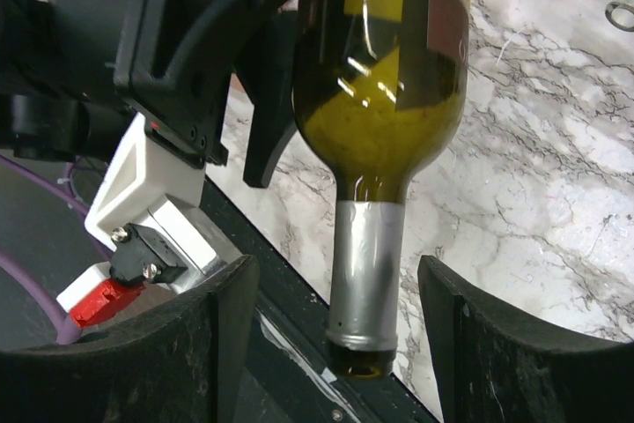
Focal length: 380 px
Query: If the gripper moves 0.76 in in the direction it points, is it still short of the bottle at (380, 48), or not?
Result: yes
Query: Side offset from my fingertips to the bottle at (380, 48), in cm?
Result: Compared with the fingertips, the bottle at (380, 48) sits off to the side by 1.5 cm to the right.
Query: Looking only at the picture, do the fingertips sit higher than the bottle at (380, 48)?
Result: No.
